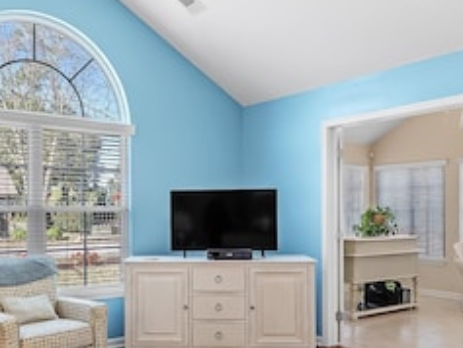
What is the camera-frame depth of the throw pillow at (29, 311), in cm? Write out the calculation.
Opposite edges: (3, 311), (54, 308)
Physical size across the view ≈ 35.6 cm
Apparent size = √((54 - 3)² + (311 - 308)²) = 51 px
Focal length ≈ 520 px
Distance = focal length × physical size / apparent size = 520 × 35.6 / 51 = 363.0 cm
